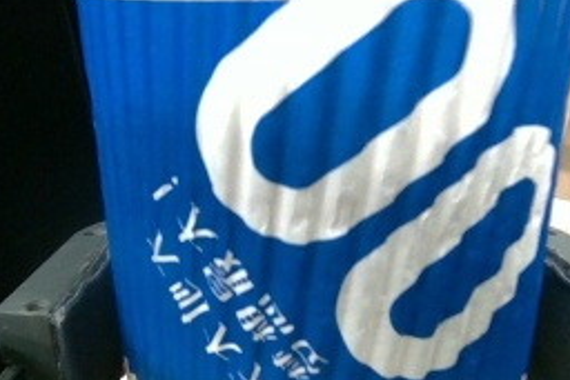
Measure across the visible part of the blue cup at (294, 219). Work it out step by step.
Physical size ~ 5.8 cm
Edges: (107, 219), (548, 219)
Apparent size = 548 - 107 = 441 px
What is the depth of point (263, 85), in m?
0.05
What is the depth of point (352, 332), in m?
0.06
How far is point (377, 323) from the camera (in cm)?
5.7
